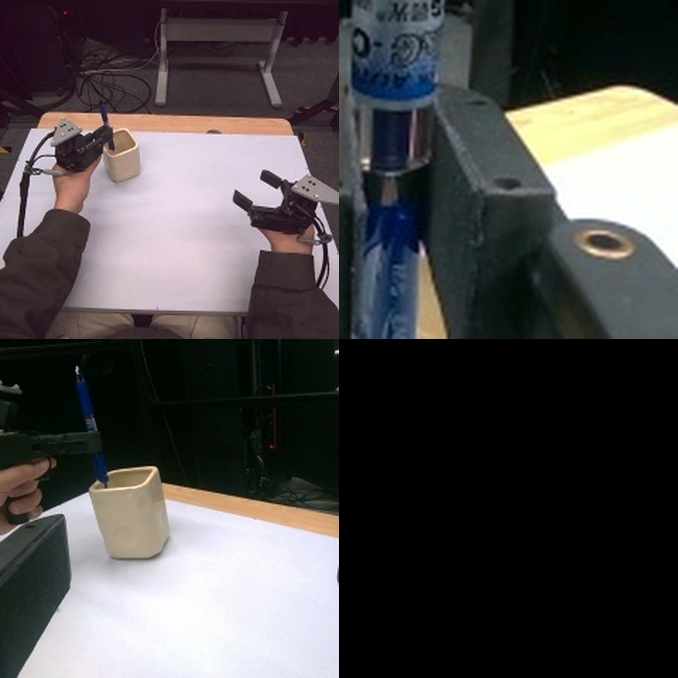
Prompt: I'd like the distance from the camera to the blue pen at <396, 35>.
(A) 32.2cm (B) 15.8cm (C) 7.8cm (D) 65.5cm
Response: (C) 7.8cm

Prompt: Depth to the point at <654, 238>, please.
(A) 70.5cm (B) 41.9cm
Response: (B) 41.9cm

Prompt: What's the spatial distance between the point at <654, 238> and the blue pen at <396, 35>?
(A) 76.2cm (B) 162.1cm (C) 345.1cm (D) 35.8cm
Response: (D) 35.8cm

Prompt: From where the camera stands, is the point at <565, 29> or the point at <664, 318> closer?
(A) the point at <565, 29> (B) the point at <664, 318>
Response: (B) the point at <664, 318>

